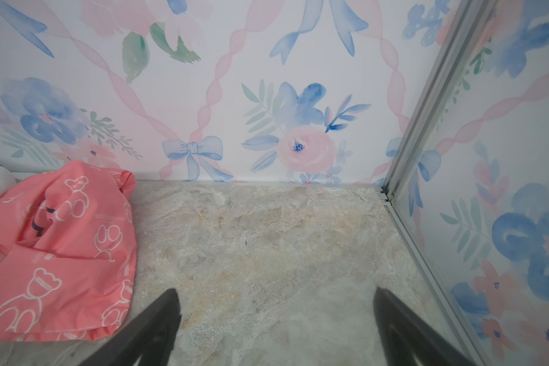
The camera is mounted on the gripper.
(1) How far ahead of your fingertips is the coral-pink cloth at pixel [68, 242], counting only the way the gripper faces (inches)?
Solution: 6.0 in.
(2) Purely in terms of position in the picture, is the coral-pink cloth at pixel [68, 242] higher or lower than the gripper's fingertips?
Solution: Higher.
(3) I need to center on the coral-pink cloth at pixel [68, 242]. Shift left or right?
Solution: Left.
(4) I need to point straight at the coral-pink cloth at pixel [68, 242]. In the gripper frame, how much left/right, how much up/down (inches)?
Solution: Left 10.9 in and down 4.0 in.
